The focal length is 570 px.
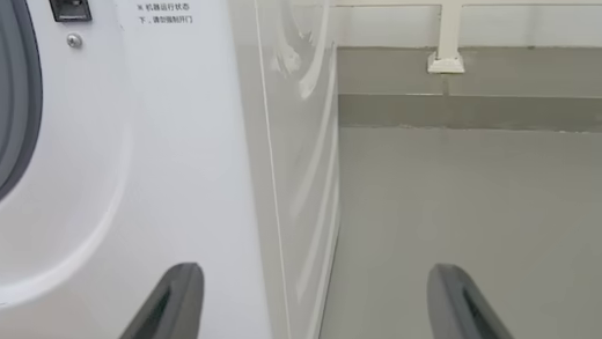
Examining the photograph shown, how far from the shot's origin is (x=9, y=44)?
1.153ft

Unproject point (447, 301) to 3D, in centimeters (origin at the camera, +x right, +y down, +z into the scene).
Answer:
(2.6, 2.3, 9.8)

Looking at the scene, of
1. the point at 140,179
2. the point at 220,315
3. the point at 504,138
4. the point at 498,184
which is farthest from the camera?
the point at 504,138

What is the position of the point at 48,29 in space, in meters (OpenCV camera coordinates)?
(-0.151, -0.083, 0.346)

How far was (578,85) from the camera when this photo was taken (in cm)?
115.7

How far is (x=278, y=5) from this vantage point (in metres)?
0.40

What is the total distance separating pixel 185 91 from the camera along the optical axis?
1.082 ft

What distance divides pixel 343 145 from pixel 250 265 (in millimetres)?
796

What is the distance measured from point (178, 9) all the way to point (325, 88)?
367 mm

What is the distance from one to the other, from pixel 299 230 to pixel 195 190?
16.8 cm

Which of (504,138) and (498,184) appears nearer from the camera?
(498,184)

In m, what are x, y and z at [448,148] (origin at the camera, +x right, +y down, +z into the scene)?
(0.284, -0.039, 1.121)

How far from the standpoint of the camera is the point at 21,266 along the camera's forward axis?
1.482 feet

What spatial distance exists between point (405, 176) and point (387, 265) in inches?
10.07

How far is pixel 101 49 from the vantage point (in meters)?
0.34

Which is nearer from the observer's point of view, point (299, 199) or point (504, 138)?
point (299, 199)

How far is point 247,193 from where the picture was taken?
0.36 metres

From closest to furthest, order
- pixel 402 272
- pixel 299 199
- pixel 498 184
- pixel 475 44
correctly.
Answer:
pixel 299 199 → pixel 402 272 → pixel 498 184 → pixel 475 44

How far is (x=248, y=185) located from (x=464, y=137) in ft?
2.89

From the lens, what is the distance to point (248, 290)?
1.327ft

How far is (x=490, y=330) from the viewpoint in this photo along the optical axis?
0.09 m

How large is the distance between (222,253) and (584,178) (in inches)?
32.37

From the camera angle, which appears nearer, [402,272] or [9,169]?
[9,169]
